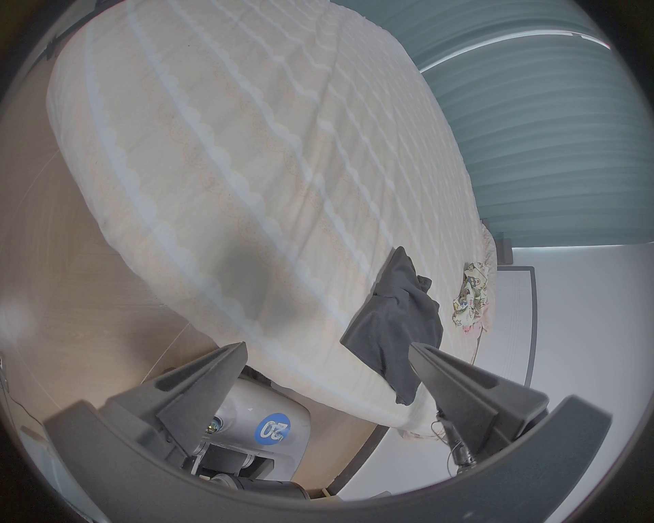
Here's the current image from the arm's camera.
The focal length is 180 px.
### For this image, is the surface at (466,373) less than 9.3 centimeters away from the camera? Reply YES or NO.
YES

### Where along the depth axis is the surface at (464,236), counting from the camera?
65.8 centimeters

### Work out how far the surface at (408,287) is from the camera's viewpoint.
25.5 centimeters

